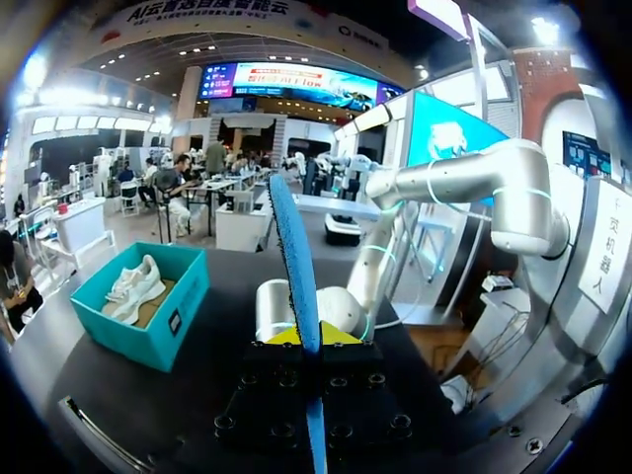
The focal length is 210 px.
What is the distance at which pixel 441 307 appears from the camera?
1.838 meters

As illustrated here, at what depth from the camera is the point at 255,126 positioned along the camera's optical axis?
5.373 m

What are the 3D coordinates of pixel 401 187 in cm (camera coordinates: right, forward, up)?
(21.6, 47.4, 13.6)

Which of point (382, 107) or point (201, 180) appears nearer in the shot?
point (201, 180)

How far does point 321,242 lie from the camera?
3.265 metres

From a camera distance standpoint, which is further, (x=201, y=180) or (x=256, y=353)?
(x=201, y=180)

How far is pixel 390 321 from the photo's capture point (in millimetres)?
617

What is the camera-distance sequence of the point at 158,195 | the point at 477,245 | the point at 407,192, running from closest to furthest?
1. the point at 407,192
2. the point at 477,245
3. the point at 158,195

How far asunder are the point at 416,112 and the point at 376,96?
4766 millimetres

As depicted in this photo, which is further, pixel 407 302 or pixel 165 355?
pixel 407 302

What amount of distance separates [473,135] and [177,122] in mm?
6797

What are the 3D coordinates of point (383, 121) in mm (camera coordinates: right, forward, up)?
(1788, 4542, 3094)

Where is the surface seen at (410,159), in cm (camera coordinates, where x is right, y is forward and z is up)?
(64.5, 122.1, 55.4)

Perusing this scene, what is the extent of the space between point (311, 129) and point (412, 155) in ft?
16.112

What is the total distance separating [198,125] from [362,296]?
6.528 m

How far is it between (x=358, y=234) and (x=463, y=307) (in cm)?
188.8

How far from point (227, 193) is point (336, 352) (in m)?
2.666

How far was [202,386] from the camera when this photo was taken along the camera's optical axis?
0.313 m

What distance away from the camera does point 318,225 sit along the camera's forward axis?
3983mm

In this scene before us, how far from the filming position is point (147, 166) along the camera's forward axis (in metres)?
3.571

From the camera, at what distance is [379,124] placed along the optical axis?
4.754m

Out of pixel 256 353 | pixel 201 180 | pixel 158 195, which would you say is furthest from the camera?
pixel 201 180

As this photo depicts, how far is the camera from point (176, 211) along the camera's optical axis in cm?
240.2
